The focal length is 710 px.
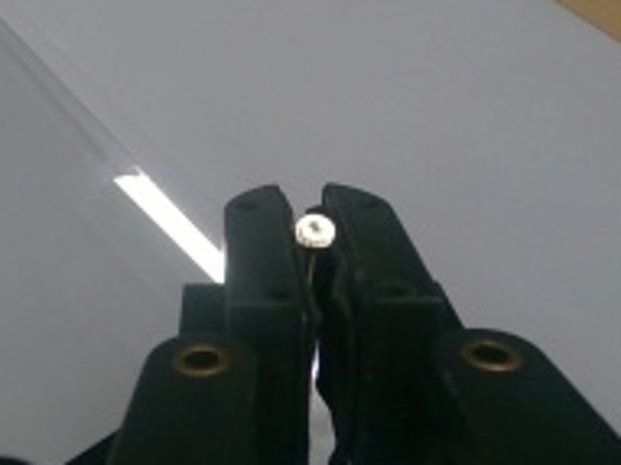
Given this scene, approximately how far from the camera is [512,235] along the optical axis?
0.627 feet

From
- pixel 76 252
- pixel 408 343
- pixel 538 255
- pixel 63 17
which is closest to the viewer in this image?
pixel 408 343

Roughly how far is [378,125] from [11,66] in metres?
0.11

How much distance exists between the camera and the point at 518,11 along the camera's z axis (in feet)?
0.81

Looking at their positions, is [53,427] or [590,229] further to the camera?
[590,229]

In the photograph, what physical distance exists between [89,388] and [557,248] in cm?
12.2

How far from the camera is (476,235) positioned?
18.9 centimetres

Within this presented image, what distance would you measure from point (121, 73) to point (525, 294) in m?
0.13

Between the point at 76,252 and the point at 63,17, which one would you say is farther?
the point at 63,17

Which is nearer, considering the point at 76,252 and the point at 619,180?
the point at 76,252

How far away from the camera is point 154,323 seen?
0.16m

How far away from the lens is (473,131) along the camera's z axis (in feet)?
0.69

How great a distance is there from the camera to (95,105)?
0.643 feet

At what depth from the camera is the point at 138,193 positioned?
0.593 feet

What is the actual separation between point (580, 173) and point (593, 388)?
0.07 m

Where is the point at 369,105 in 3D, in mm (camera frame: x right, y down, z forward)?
(17, -38, 211)

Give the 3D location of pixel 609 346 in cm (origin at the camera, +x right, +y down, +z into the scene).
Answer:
(7.0, 2.7, 17.6)

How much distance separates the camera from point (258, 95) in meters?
0.21

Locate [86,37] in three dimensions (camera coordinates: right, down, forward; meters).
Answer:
(-0.070, -0.061, 0.211)

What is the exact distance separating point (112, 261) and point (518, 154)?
118 millimetres

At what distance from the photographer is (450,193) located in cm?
19.6

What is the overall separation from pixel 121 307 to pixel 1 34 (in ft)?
0.34

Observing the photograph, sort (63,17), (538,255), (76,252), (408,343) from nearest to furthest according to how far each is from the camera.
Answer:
1. (408,343)
2. (76,252)
3. (538,255)
4. (63,17)
